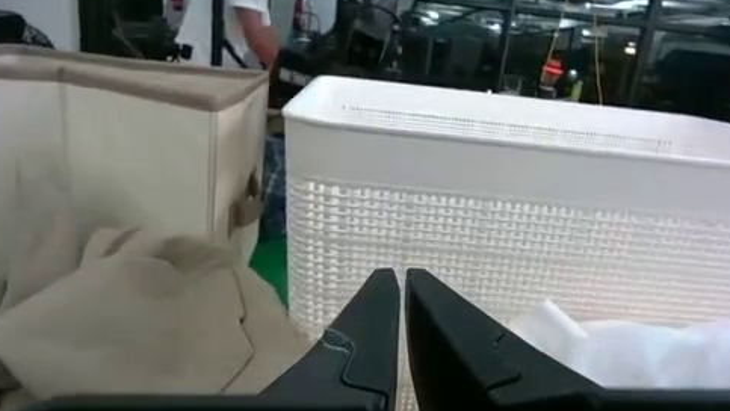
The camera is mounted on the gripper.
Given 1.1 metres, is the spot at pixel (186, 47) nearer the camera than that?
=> no
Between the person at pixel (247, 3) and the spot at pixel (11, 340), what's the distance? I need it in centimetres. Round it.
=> 195 centimetres
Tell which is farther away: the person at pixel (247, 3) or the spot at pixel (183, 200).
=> the person at pixel (247, 3)
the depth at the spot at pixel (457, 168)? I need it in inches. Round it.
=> 7 inches
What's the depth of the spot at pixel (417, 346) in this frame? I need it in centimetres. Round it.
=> 9 centimetres
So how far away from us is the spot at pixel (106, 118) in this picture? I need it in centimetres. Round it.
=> 30 centimetres
